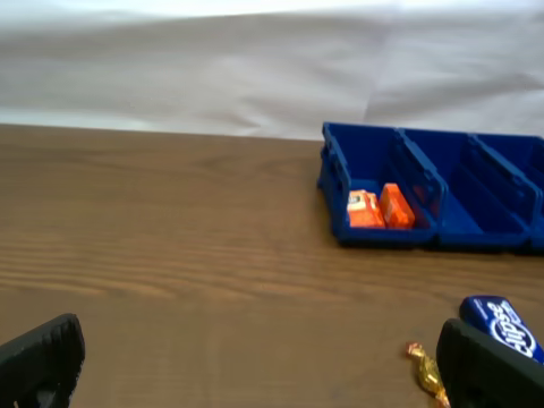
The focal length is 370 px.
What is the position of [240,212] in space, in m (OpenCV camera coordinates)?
(-0.038, 0.010, 0.443)

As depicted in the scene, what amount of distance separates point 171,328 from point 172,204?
180 mm

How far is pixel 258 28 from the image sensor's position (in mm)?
523

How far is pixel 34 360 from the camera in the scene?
7.7 cm

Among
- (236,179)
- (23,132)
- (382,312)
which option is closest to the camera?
(382,312)

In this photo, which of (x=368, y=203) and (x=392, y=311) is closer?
(x=392, y=311)

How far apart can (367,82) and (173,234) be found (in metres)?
0.379

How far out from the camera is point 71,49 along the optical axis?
52.9cm

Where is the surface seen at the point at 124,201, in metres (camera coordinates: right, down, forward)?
(-0.180, -0.004, 0.438)

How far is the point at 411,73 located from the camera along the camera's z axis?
569 millimetres

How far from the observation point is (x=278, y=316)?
0.321 metres

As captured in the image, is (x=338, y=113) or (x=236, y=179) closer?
(x=236, y=179)

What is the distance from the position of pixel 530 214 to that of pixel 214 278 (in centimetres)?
33.0

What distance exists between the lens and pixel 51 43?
52.2cm

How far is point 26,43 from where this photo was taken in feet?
1.707

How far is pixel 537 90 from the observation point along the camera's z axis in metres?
0.603

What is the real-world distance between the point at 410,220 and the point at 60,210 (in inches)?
15.55
